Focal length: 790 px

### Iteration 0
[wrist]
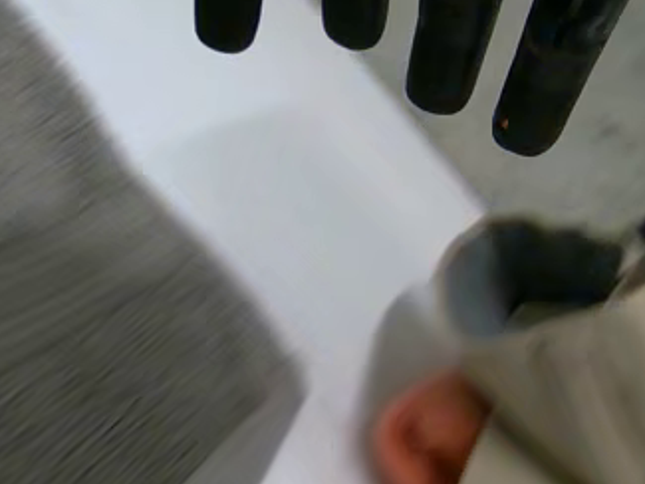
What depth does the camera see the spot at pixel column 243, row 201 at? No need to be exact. 15 inches
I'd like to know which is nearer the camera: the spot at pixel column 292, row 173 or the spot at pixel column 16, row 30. The spot at pixel column 16, row 30
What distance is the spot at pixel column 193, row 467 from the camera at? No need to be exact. 9 inches

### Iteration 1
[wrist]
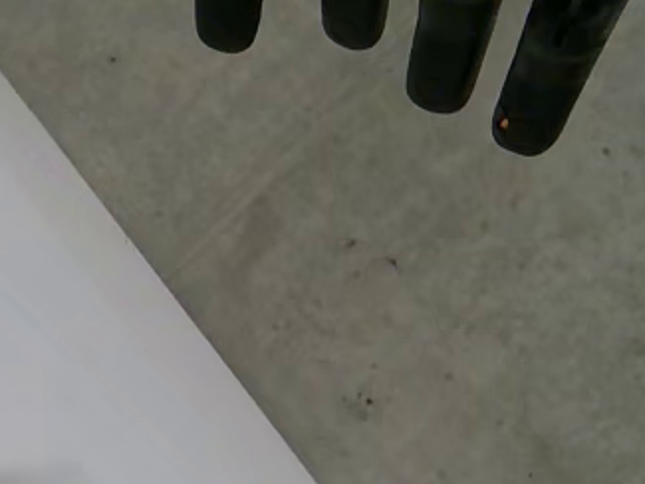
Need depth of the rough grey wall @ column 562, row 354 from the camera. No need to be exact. 25 inches
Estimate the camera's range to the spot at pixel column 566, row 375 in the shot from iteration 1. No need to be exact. 25 inches

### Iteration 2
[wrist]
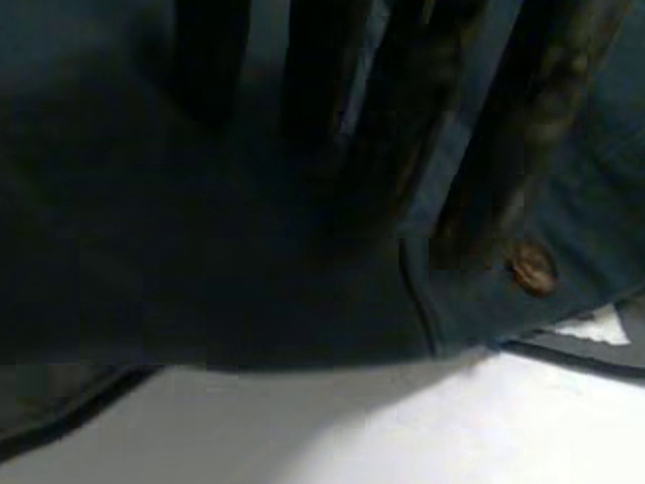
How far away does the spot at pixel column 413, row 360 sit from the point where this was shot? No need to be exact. 8 inches
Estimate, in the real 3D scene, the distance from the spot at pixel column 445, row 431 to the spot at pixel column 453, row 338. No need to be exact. 1 inch

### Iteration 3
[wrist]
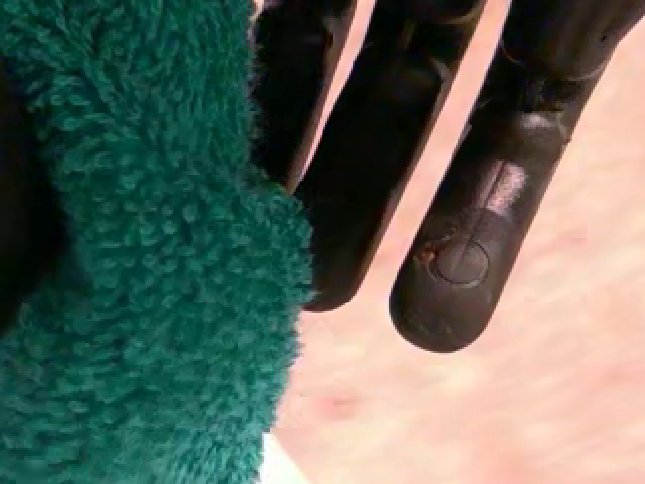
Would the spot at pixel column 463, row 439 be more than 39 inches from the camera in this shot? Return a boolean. False
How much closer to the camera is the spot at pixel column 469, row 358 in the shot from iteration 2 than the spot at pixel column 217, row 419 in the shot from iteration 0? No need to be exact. 2 inches

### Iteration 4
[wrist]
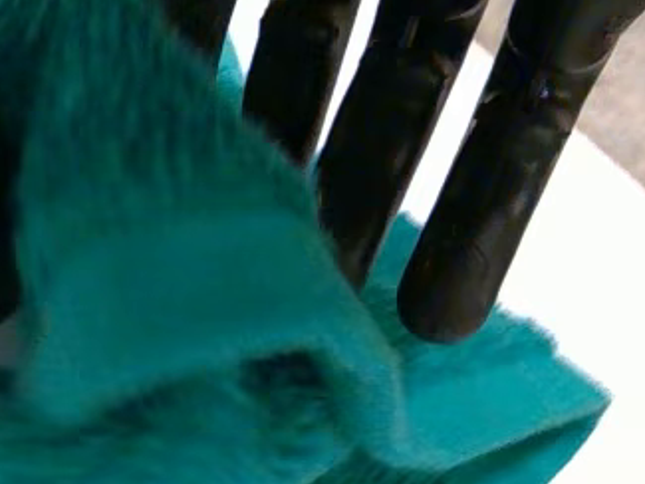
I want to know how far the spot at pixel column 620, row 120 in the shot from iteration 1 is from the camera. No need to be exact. 26 inches
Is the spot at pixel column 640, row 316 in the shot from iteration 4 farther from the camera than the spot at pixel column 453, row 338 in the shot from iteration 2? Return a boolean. True
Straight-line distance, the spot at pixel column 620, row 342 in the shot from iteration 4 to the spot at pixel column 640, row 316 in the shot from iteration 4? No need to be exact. 2 inches
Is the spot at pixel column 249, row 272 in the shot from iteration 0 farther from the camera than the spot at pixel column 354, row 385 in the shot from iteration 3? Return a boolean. False
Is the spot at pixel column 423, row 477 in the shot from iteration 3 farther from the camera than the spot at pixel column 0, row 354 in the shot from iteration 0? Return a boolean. True
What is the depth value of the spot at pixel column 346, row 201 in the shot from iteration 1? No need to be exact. 27 inches
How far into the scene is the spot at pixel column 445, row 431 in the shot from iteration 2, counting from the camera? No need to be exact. 7 inches
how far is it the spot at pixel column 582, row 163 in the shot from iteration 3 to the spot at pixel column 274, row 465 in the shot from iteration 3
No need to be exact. 13 inches
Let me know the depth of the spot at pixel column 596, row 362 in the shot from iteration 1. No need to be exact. 24 inches
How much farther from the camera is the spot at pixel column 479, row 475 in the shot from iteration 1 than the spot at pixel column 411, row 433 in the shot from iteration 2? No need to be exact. 17 inches
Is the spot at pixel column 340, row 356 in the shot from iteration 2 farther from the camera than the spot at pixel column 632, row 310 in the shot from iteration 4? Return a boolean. False
